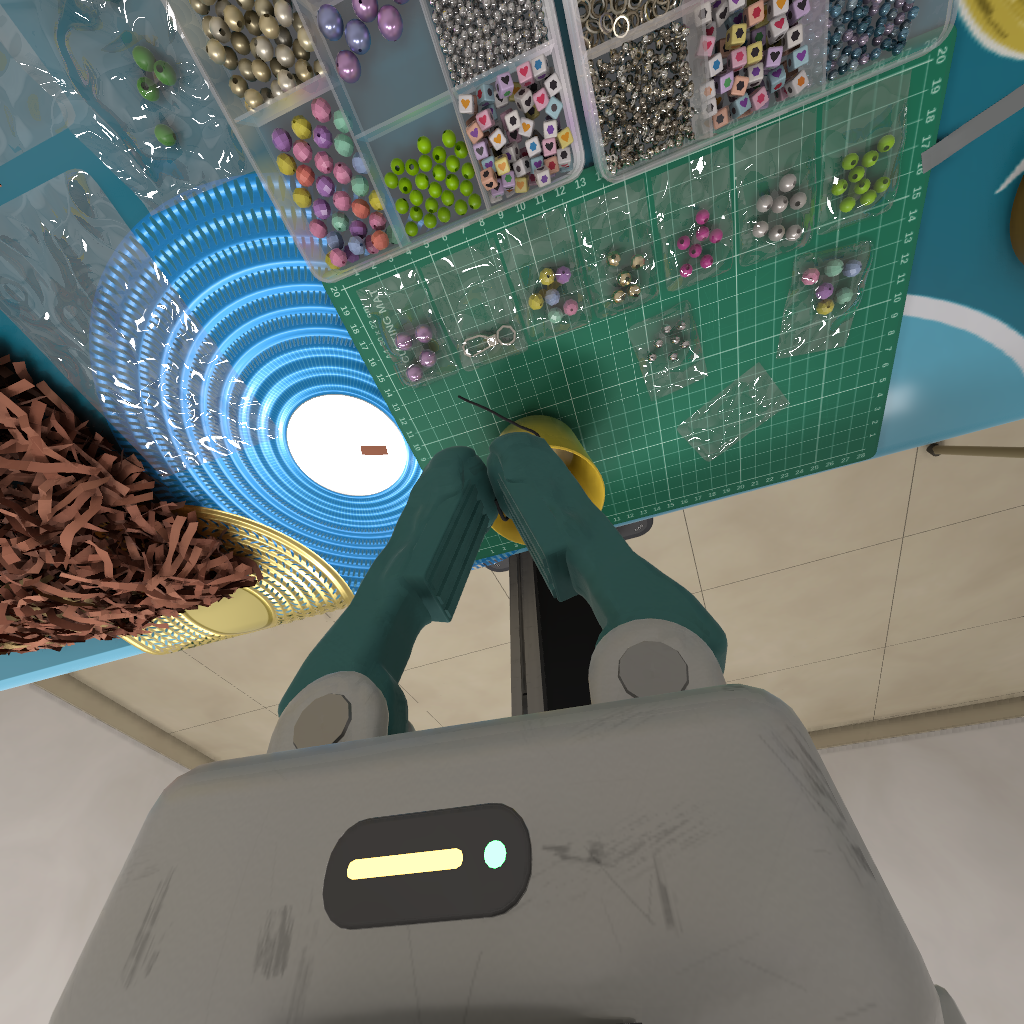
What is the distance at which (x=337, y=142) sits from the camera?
20.0 cm

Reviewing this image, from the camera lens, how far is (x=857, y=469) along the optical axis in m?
1.23

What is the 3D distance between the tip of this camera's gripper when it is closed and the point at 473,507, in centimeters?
1.6

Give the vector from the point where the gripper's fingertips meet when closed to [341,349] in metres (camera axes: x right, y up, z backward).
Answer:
(-0.094, 0.083, -0.143)

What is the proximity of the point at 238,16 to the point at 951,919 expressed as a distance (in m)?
2.68

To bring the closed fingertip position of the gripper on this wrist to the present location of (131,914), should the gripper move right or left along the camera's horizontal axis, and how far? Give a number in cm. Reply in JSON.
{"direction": "left", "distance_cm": 3.1}

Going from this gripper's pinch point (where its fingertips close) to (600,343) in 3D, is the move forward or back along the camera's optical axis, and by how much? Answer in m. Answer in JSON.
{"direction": "forward", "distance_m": 0.141}

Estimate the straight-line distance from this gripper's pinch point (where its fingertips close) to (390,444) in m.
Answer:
0.20

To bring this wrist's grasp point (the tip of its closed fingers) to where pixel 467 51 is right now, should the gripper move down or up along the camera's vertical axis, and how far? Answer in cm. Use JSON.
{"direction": "up", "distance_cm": 17.4}

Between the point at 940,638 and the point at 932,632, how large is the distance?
0.06 m

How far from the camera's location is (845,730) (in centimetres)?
208.9

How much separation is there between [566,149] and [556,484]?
0.599 feet

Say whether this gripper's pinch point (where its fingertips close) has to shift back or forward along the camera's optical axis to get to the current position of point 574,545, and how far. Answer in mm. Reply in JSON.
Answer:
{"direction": "back", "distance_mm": 37}

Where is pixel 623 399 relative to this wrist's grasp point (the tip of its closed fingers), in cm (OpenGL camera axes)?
(7.5, 5.9, -16.3)

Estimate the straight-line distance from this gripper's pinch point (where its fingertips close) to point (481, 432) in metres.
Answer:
0.18

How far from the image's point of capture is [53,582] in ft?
1.13

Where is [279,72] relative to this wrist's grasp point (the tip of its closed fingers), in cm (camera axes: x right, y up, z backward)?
(-8.8, 16.5, -6.0)

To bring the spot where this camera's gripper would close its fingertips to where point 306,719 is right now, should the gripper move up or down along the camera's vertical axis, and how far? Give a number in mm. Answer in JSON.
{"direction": "down", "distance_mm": 43}

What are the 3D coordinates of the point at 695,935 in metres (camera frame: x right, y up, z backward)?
(0.013, -0.031, -0.033)

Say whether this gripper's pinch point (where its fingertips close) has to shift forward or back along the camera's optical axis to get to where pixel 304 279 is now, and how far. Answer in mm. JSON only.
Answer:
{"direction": "forward", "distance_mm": 120}
